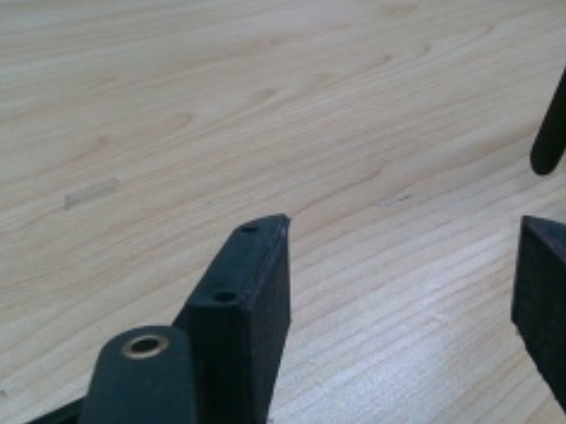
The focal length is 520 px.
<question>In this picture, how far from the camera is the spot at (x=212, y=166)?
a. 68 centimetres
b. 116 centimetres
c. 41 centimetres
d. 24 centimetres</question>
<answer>d.</answer>
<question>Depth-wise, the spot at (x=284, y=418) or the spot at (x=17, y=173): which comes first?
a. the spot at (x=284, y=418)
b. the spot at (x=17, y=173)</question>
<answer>a.</answer>
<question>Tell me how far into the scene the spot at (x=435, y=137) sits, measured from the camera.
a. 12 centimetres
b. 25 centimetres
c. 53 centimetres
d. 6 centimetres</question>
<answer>b.</answer>
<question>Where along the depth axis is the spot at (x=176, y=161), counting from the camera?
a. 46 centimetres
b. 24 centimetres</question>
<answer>b.</answer>
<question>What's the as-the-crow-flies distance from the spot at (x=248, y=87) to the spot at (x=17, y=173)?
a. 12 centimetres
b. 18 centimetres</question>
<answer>a.</answer>
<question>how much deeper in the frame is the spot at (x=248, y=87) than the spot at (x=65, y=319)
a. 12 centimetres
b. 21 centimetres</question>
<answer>a.</answer>
